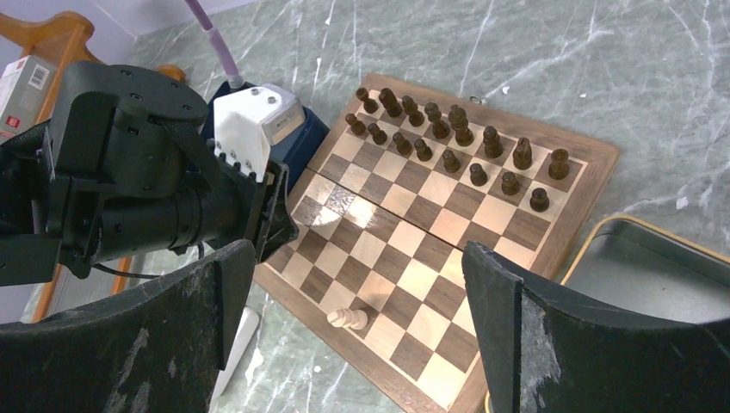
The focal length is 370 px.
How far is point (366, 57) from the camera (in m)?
0.509
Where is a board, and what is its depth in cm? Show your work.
Position in the image: (388, 214)
Edge pixels: (352, 365), (491, 108)
Size in the image = √((491 − 352)² + (365 − 108)²) = 292 px
True size ≈ 28.6 cm
Distance = focal length × true size / size in the image = 370 × 28.6 / 292 = 36.2 cm
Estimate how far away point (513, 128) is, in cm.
36.2
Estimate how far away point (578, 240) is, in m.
0.319
